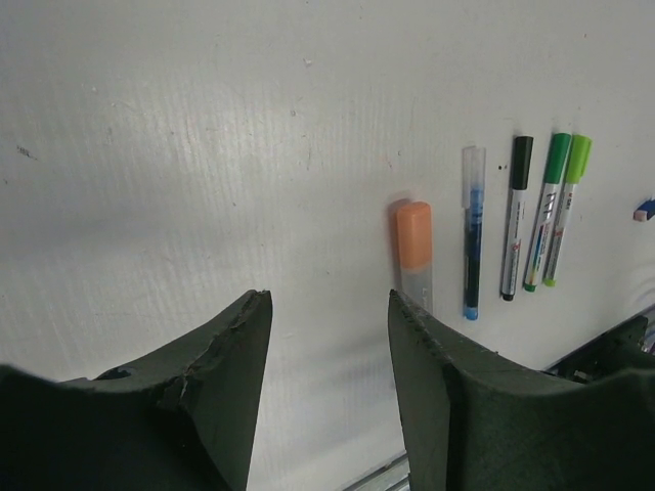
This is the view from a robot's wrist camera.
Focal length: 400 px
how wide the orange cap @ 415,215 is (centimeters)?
2.2
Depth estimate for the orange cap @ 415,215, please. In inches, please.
9.9
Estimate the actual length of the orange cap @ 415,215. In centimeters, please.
4.4
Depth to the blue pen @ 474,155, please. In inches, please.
11.1
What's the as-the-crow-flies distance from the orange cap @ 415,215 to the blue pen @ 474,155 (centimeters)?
7.1
